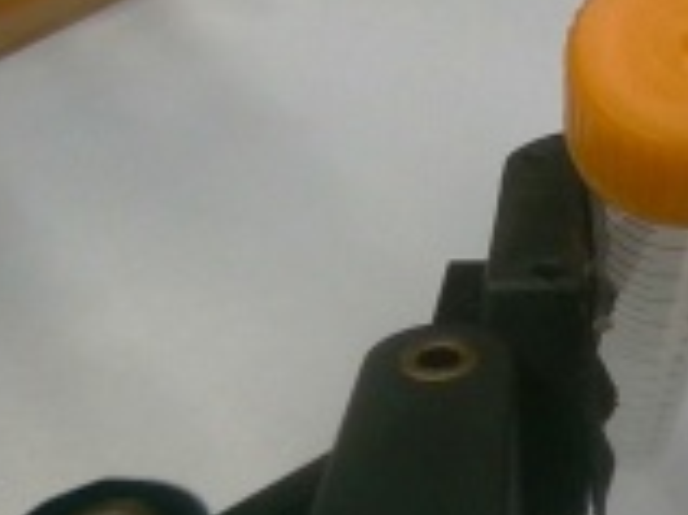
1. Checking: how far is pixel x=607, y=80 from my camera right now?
6.1 centimeters
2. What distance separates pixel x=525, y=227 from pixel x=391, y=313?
17.2 centimeters
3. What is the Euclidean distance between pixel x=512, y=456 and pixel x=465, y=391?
0.7 centimeters
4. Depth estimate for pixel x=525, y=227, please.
8.2 centimeters
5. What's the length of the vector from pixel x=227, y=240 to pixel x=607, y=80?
21.7 centimeters
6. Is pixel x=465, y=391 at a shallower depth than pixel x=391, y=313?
Yes
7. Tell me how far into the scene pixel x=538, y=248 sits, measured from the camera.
7.8 centimeters
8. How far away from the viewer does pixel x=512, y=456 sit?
6.2 centimeters
